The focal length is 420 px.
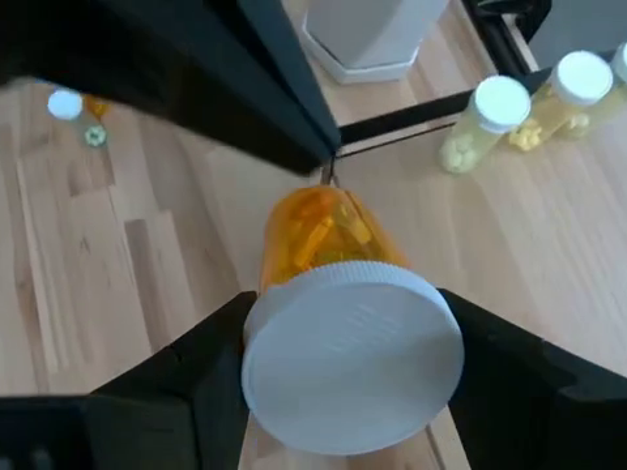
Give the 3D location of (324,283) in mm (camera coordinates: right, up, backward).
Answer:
(2, -9, -77)

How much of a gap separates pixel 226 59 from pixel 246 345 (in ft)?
0.185

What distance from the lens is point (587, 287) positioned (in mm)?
236

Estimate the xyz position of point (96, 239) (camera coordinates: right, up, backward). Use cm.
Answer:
(-19.9, -0.4, -38.5)

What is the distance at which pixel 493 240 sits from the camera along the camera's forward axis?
24.2cm

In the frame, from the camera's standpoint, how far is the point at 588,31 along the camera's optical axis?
1470 mm

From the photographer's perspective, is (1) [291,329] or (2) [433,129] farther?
(2) [433,129]

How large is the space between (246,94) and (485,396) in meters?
0.073

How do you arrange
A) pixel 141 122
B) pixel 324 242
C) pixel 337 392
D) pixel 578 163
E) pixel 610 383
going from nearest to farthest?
pixel 610 383
pixel 337 392
pixel 324 242
pixel 578 163
pixel 141 122

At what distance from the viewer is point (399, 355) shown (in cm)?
8.2

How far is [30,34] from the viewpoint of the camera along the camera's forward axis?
0.087m

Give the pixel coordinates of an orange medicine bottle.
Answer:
[319, 229]

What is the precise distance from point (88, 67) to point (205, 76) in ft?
0.100

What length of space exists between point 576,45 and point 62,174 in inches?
65.63

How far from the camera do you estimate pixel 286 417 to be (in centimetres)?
8.4

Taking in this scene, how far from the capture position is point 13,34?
0.087 meters

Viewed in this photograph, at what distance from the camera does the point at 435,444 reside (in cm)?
21.3

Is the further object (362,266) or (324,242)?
(324,242)
